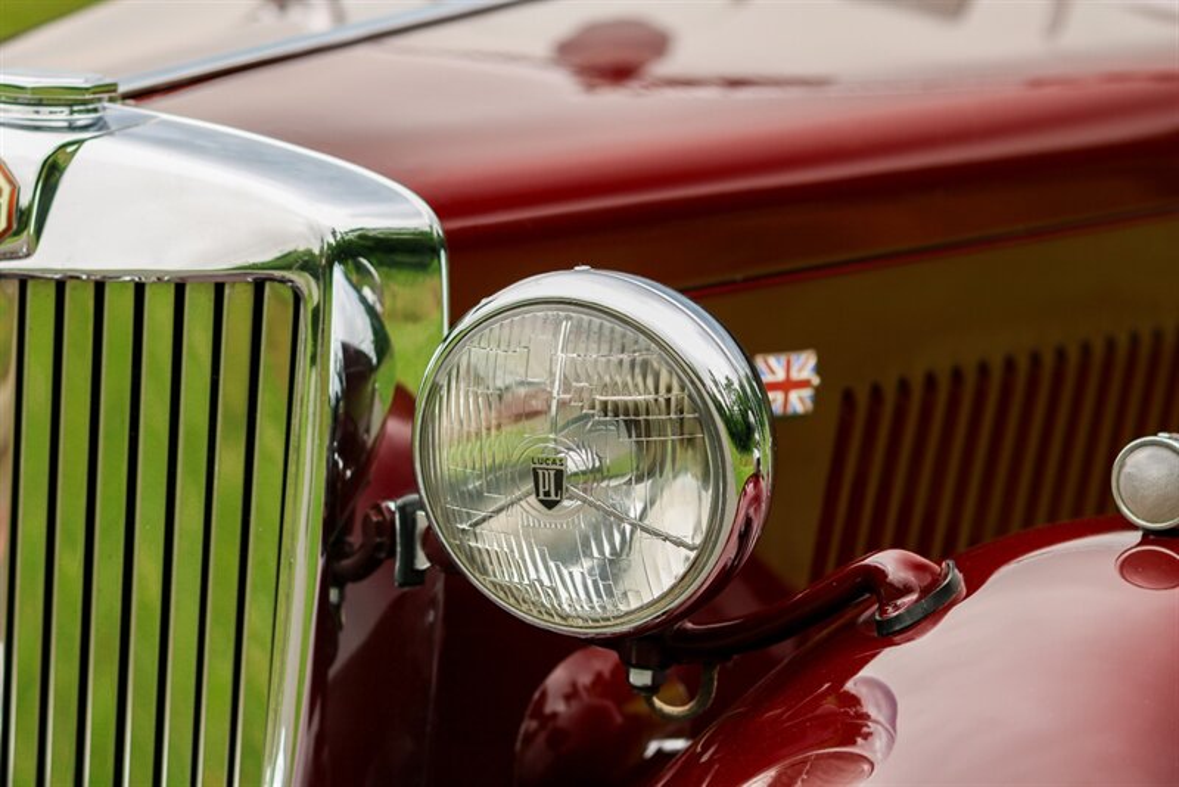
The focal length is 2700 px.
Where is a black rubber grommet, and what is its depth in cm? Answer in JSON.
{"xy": [923, 604], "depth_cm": 148.7}
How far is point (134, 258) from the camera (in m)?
1.558
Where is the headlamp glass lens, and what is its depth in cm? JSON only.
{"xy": [569, 466], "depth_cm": 142.4}
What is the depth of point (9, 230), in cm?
156.6
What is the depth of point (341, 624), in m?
1.599
